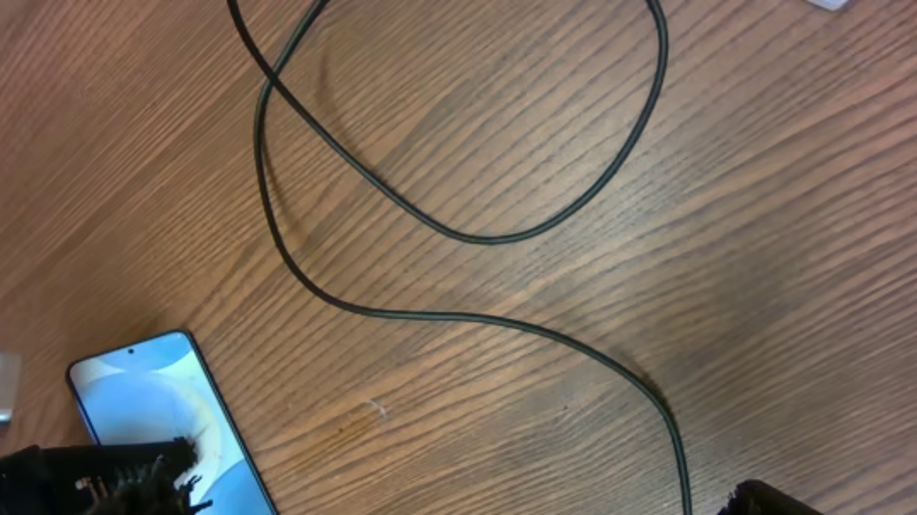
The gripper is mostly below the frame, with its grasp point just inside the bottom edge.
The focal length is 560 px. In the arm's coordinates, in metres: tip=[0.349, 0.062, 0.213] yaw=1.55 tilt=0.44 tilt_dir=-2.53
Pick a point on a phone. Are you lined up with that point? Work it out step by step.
Phone: at (144, 389)
Spot straight below the gripper: (576, 338)
Gap right in the picture: about -0.277 m
Gap up in the picture: about -0.042 m
Picture right, in the arm's axes = (cos(yaw), sin(yaw)) = (cos(1.55), sin(1.55)) = (0.021, 1.000)
Picture up, in the arm's axes = (-sin(yaw), cos(yaw)) = (-1.000, 0.021)
Move = gap right * picture right + gap up * picture up = -0.277 * (0.021, 1.000) + (-0.042) * (-1.000, 0.021) = (0.036, -0.278) m
New position = tip + move = (0.349, 0.062) + (0.036, -0.278) = (0.385, -0.216) m
Length of the move = sqrt(0.036^2 + (-0.278)^2) = 0.280 m
Lined up (within 0.02 m)? 0.280 >= 0.02, so no
